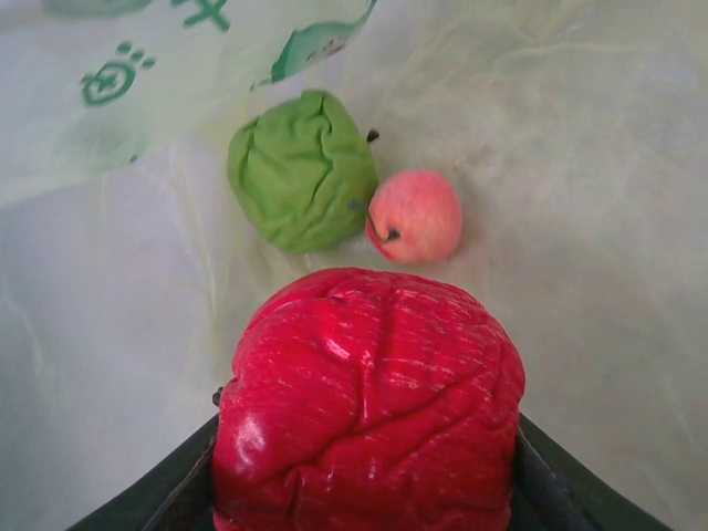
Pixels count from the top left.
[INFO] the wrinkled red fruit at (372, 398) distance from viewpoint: 7.2 centimetres
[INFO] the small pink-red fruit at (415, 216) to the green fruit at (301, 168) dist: 5.0 centimetres
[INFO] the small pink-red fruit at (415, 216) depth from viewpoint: 17.6 centimetres
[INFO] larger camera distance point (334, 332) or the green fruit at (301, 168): the green fruit at (301, 168)
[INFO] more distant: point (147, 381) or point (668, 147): point (147, 381)
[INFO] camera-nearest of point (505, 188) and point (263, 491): point (263, 491)
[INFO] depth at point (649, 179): 17.1 centimetres
